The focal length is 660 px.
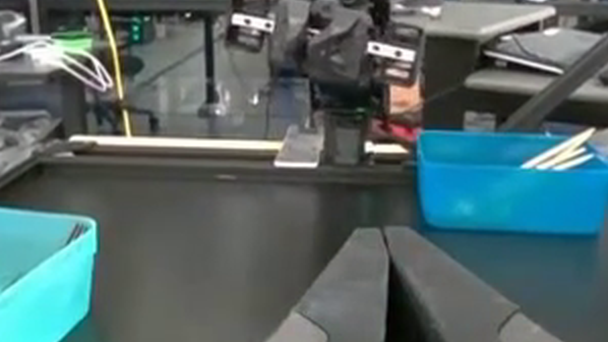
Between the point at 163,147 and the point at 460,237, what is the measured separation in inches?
15.88

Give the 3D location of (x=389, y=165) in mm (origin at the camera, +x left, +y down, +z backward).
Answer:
(-101, -7, -774)

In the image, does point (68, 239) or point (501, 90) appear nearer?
point (68, 239)

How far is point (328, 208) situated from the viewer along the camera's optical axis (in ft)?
2.254

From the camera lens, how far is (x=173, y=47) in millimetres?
3606

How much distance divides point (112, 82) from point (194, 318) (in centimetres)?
201.0

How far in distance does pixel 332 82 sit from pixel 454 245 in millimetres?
212

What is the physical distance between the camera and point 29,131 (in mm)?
3085

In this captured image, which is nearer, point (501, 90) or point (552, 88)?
point (552, 88)

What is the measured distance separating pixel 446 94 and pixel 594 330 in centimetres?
68.2

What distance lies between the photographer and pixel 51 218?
48.8cm

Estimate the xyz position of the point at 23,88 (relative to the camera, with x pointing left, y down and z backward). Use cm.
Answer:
(123.4, -36.4, -290.2)

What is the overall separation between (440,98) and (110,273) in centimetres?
71.8

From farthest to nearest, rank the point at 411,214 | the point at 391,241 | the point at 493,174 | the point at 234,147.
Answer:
1. the point at 234,147
2. the point at 411,214
3. the point at 493,174
4. the point at 391,241

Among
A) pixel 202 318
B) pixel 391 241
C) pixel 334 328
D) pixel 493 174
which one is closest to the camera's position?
pixel 334 328

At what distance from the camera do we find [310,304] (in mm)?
77

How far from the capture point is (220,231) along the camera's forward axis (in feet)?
2.079

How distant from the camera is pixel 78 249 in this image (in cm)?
45.3

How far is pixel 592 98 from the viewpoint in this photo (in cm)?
96.4

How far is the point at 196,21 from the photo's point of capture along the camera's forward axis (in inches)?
140.25

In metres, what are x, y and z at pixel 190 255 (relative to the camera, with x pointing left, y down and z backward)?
(0.099, 0.073, -0.581)

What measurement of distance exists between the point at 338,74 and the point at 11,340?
0.382 metres

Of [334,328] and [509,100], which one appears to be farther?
[509,100]
